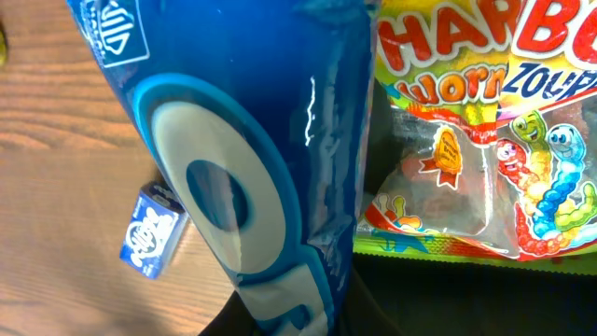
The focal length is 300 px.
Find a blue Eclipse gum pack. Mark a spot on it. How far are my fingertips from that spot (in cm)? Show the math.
Where the fingertips would meet: at (295, 278), depth ≈ 9.5 cm
Blue Eclipse gum pack: at (159, 218), depth ≈ 22.9 cm
Ahead = object depth - fingertip depth = 22.9 - 9.5 = 13.4 cm
Right of the fingertips ≈ -10.3 cm
Down from the fingertips ≈ 0.5 cm
Straight-line distance = sqrt(ahead^2 + right^2 + down^2) = sqrt(13.4^2 + (-10.3)^2 + 0.5^2) = 16.9 cm
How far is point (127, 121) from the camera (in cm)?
23.8
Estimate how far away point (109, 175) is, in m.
0.259
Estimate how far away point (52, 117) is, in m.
0.257
